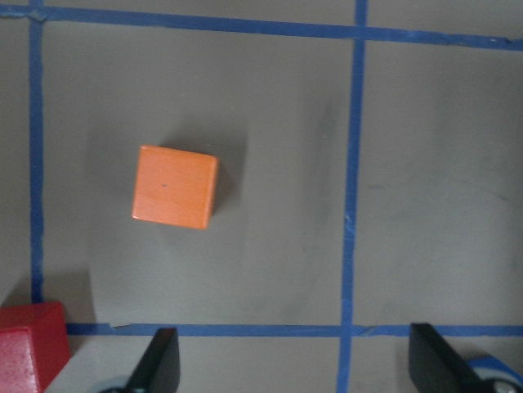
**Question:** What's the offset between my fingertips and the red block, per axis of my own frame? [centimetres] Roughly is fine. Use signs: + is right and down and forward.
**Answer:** -16, 6, 9

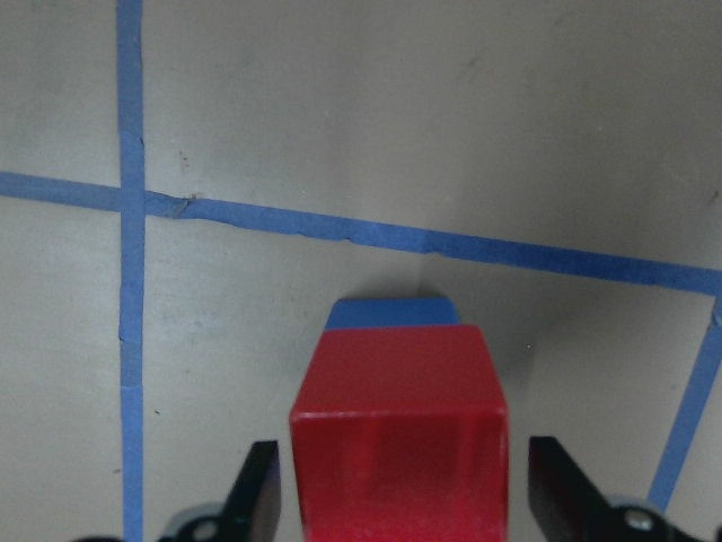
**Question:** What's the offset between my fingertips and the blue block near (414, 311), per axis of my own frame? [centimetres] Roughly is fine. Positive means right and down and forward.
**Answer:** 1, -4, 4

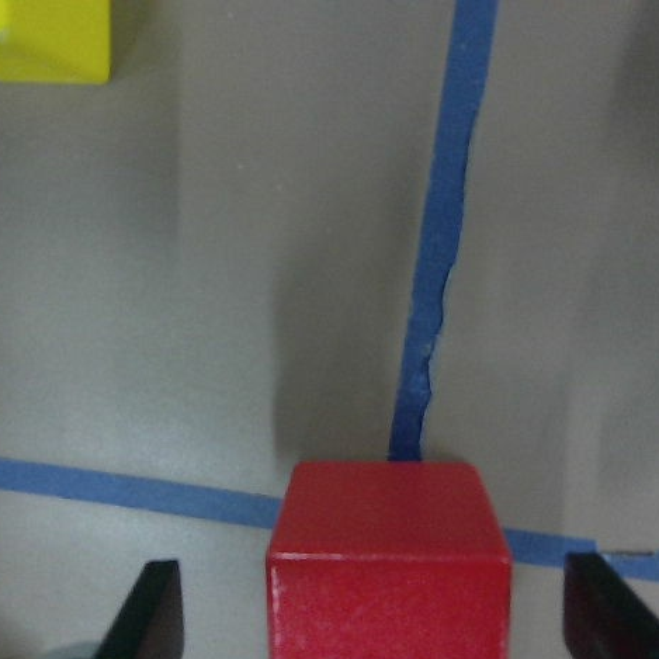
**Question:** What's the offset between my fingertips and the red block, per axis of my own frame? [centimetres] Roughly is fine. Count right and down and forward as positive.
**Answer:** 0, -2, -3

